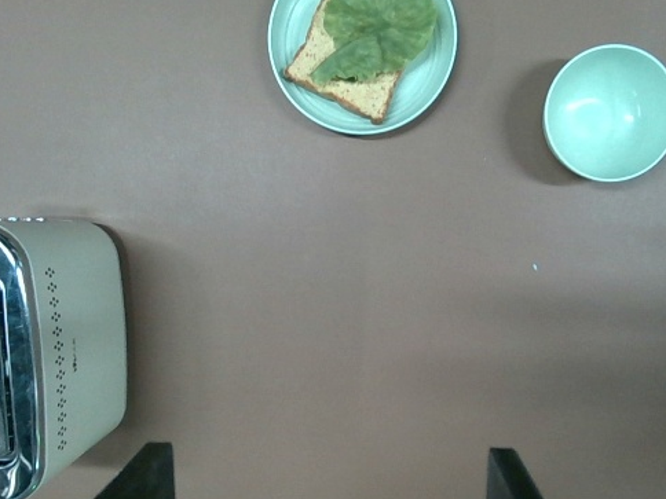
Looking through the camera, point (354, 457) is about 61.7 cm away.
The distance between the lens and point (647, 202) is 57.1 cm.
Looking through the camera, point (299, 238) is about 60.9 cm away.
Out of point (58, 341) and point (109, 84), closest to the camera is point (58, 341).
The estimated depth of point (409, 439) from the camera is 61.0 cm.
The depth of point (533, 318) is 58.9 cm.
